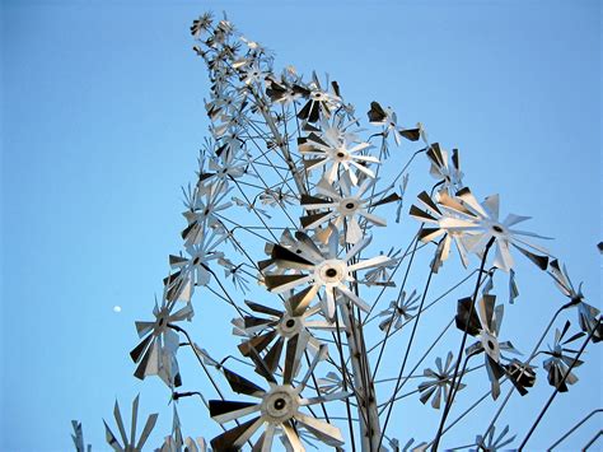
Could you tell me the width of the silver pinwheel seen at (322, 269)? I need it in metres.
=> about 0.47m
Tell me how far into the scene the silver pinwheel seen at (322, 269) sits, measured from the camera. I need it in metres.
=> about 2.08m
